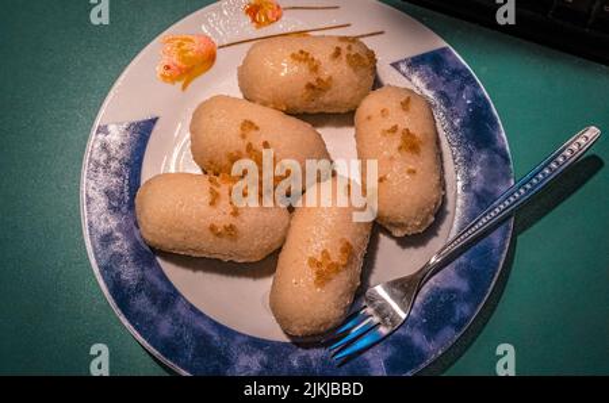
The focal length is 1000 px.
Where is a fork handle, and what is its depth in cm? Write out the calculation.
Pixel: (513, 198)
Opposite edges: (420, 275), (597, 129)
Span in the image = √((597 - 420)² + (275 - 129)²) = 229 px
Real span ≈ 12.5 cm
Distance from the camera = focal length · real span / span in the image = 1000 · 12.5 / 229 = 54.6 cm
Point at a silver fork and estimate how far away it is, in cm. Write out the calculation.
Pixel: (408, 288)
Opposite edges: (334, 353), (597, 129)
Span in the image = √((597 - 334)² + (353 - 129)²) = 345 px
Real span ≈ 18.5 cm
Distance from the camera = focal length · real span / span in the image = 1000 · 18.5 / 345 = 53.6 cm
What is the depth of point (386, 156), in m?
0.532
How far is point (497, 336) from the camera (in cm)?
54.7
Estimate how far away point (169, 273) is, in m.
0.536
